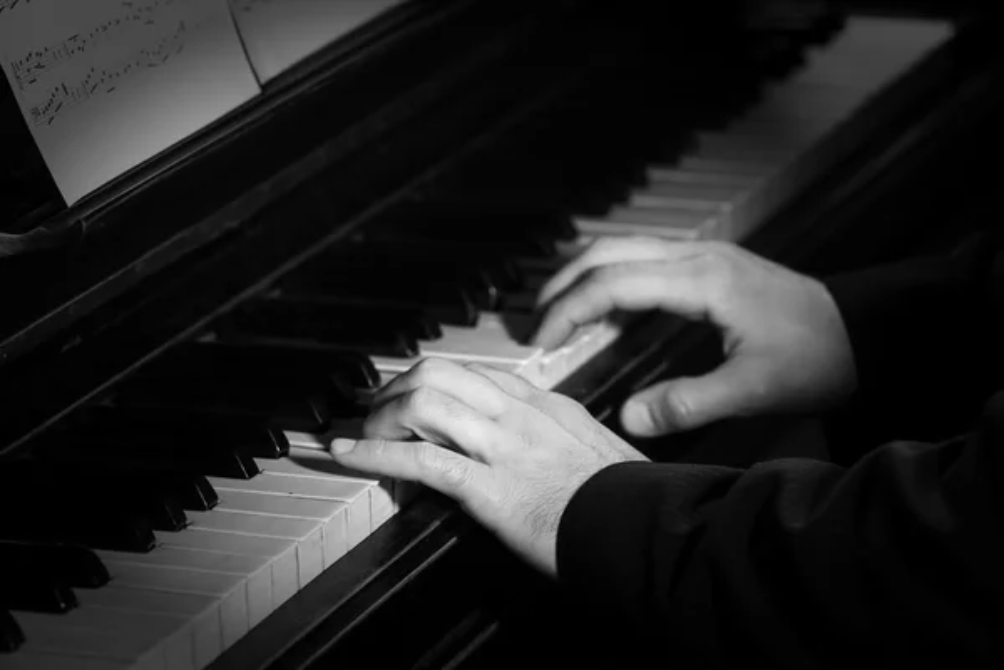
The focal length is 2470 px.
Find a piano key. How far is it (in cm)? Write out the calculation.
Location: (174, 431)
Endpoints: (67, 422), (283, 439)
Size in the image = √((283 − 67)² + (439 − 422)²) = 217 px
Physical size ≈ 8.5 cm
Distance from the camera = focal length × physical size / size in the image = 2470 × 8.5 / 217 = 96.8 cm
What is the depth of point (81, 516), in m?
0.904
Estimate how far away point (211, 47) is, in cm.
103.3
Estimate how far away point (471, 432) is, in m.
0.923
